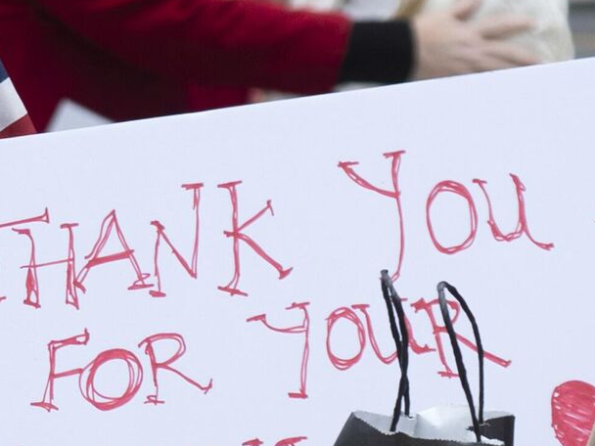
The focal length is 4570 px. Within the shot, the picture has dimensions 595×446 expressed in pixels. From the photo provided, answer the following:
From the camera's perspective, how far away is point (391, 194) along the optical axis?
16.0ft

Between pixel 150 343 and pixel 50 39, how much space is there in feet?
7.87

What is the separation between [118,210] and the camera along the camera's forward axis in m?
4.63

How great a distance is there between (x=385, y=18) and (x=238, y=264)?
2560mm

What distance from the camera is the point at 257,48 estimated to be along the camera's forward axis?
6.70m

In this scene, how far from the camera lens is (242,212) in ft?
15.6

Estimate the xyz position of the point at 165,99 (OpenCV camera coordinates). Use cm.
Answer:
(-20, -19, 709)

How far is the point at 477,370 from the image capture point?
190 inches

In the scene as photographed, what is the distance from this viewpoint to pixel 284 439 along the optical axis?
4.61 meters

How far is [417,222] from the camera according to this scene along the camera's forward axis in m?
4.87

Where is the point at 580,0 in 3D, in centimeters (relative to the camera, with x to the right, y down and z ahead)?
(235, -185, 3795)

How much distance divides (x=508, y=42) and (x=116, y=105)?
2.38 feet

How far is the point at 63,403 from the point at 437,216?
0.60 meters

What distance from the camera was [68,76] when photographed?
273 inches

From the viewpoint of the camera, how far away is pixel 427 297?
4859 mm

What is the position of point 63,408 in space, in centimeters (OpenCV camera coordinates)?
(-23, 18, 447)
